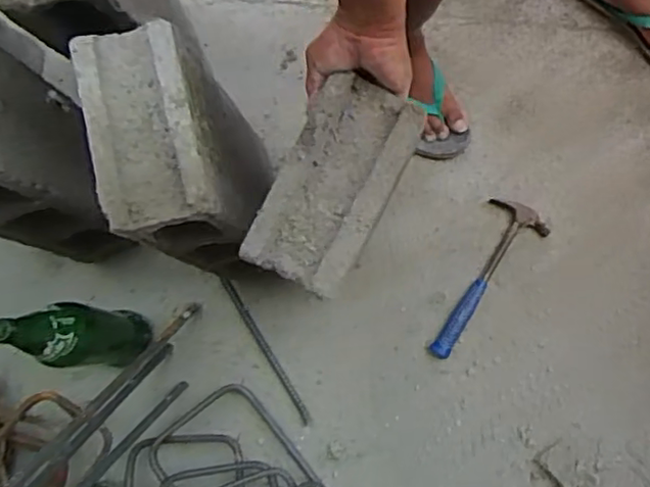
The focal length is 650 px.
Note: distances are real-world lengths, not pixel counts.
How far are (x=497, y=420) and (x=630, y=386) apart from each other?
0.205m

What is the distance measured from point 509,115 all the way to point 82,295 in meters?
0.718

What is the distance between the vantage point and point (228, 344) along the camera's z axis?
101.9 cm

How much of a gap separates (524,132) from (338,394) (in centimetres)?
50.2

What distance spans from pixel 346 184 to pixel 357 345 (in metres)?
0.432

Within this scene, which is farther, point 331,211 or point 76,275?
point 76,275

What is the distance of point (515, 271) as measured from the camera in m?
0.956

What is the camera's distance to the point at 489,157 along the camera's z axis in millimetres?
997

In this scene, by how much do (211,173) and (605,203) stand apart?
0.614 metres

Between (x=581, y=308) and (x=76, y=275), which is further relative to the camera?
(x=76, y=275)

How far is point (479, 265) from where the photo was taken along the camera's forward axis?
966 mm

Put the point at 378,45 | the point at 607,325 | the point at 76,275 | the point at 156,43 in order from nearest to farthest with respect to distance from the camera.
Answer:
the point at 378,45 → the point at 156,43 → the point at 607,325 → the point at 76,275

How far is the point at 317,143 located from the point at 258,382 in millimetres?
494

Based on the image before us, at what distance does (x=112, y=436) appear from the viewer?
979 mm

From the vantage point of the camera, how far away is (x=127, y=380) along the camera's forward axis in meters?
0.930

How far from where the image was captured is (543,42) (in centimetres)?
101.5

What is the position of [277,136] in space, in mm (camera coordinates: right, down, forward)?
(-67, -174, 1076)

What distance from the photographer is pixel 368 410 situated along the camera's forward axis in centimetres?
97.1

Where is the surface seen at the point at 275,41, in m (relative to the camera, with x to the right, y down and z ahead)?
(-0.073, -0.337, 1.103)

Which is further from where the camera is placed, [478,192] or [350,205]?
[478,192]

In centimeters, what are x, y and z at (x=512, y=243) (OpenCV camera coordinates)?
(29.3, 0.0, 96.3)

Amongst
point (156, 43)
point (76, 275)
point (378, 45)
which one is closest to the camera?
point (378, 45)

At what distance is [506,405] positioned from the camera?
0.923 meters
